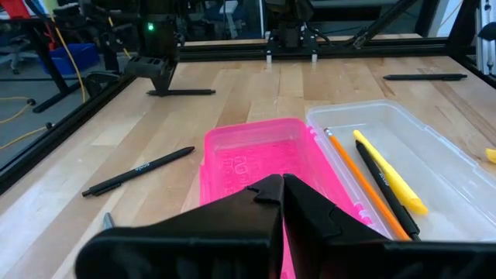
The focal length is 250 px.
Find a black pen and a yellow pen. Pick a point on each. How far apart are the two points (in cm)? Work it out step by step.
Black pen: pixel (114, 182), depth ≈ 30.8 cm
Yellow pen: pixel (405, 194), depth ≈ 25.1 cm
Difference across the image ≈ 32.5 cm
Depth difference = 30.8 - 25.1 = 5.7 cm
Distance = sqrt(difference across the image^2 + depth difference^2) = sqrt(32.5^2 + 5.7^2) = 33.0 cm
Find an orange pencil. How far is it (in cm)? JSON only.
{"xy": [388, 215], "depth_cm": 24.2}
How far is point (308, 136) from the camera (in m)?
0.31
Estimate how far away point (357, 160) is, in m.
0.31
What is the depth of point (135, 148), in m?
0.37
